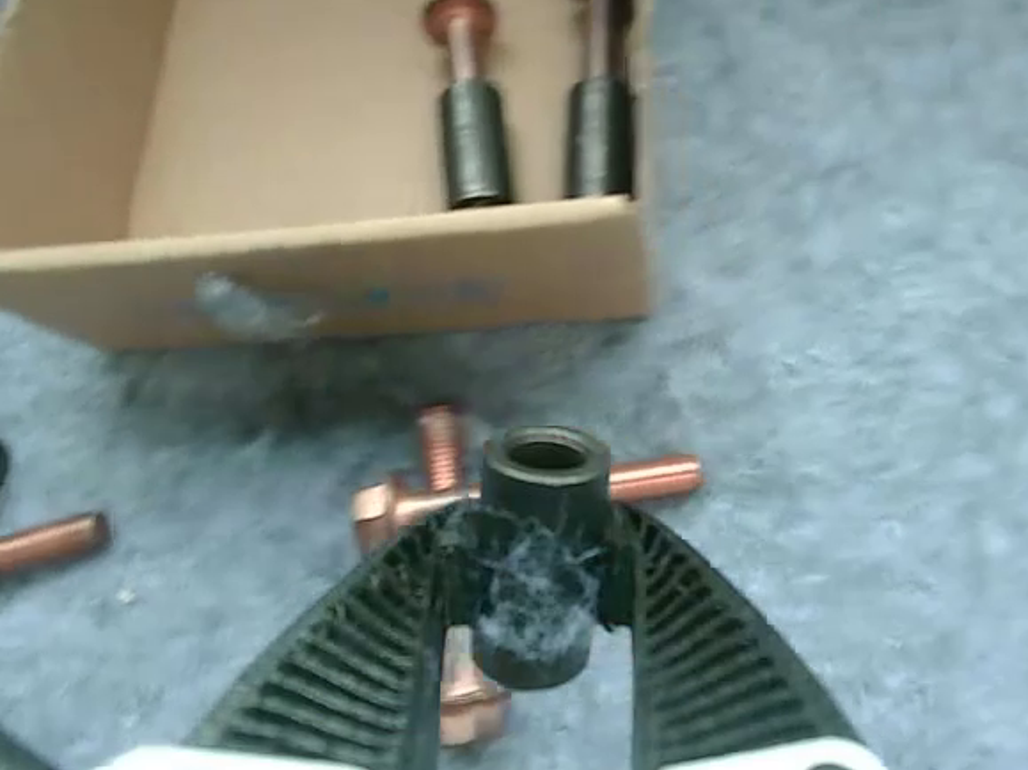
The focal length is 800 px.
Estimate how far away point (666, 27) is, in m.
0.220
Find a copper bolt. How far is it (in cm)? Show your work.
Position in the image: (458, 15)
Edge pixels: (436, 43), (495, 13)
Size in the image = √((495 − 436)² + (43 − 13)²) = 66 px
Actual size ≈ 1.8 cm
Depth = focal length × actual size ÷ size in the image = 800 × 1.8 ÷ 66 = 21.8 cm
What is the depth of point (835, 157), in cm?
19.9
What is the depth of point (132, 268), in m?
0.165
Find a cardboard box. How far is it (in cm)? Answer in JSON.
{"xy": [219, 110], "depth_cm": 23.6}
